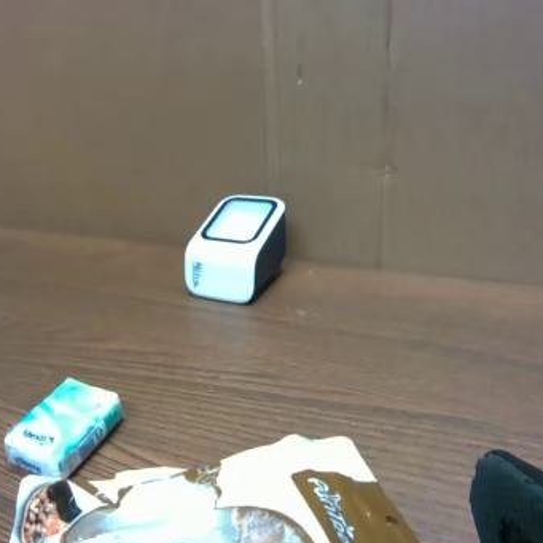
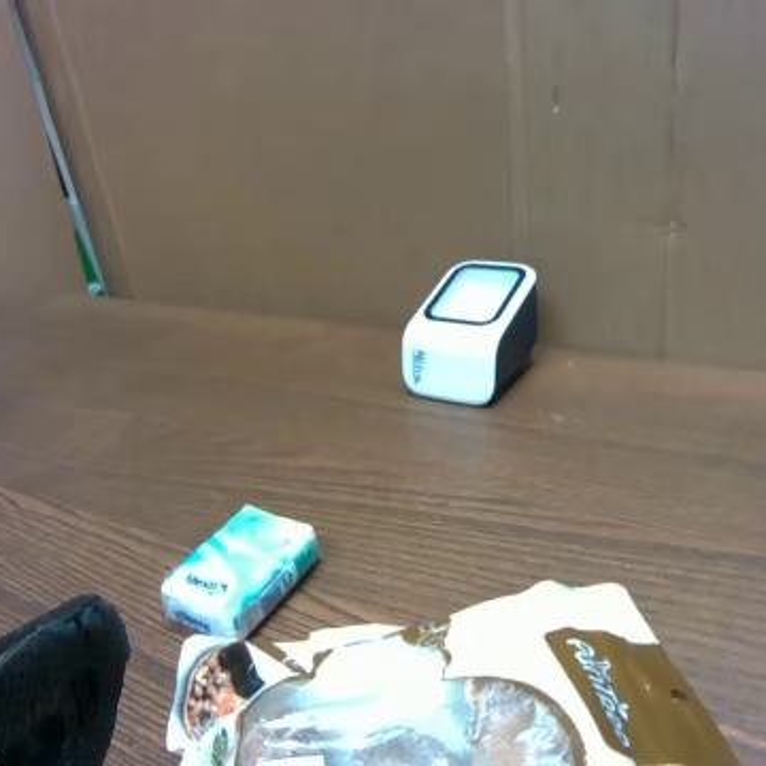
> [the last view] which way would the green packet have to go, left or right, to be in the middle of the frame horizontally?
right
